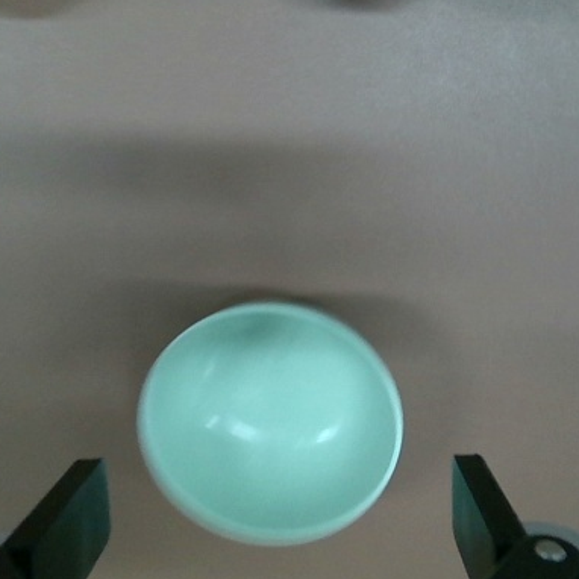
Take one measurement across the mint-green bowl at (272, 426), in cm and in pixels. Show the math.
Actual span ≈ 13.5 cm
Edge pixels: (216, 532), (325, 314)
Span in pixels = √((325 - 216)² + (532 - 314)²) = 244 px
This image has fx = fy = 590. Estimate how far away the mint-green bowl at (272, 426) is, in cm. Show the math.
Depth = focal length · actual span / span in pixels = 590 · 13.5 / 244 = 32.6 cm
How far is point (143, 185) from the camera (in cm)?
31.8
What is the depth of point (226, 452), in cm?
33.9
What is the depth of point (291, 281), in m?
0.327
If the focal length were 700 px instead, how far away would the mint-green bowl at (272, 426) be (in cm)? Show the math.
Depth = focal length · actual span / span in pixels = 700 · 13.5 / 244 = 38.7 cm
